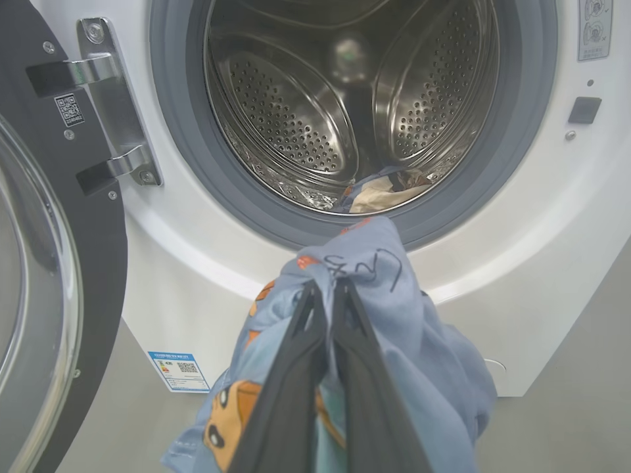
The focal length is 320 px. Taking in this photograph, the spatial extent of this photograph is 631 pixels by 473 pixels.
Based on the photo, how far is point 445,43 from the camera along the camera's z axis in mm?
512

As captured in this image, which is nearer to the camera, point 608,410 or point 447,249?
point 447,249

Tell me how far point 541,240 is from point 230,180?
328 millimetres

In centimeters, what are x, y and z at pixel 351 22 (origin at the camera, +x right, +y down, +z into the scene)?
(5.7, -34.2, 49.6)

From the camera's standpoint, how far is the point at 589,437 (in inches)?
17.47

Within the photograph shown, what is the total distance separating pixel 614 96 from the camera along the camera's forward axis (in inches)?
9.56

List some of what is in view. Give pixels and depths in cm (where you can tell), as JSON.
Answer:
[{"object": "door", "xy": [108, 263], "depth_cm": 28.5}, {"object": "garment", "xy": [418, 341]}]

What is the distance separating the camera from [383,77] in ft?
1.798

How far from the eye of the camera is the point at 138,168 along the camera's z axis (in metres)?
0.314

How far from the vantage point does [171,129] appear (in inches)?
11.64

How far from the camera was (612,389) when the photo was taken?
1.627 feet

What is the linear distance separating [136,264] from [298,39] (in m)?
0.429

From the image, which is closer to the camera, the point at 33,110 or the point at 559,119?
the point at 33,110

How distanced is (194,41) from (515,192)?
0.329m

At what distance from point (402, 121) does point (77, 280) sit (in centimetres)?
58.0

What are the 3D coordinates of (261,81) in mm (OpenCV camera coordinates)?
(-99, -287, 591)

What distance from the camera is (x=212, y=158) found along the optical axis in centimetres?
31.4

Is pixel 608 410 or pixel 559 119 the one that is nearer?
pixel 559 119
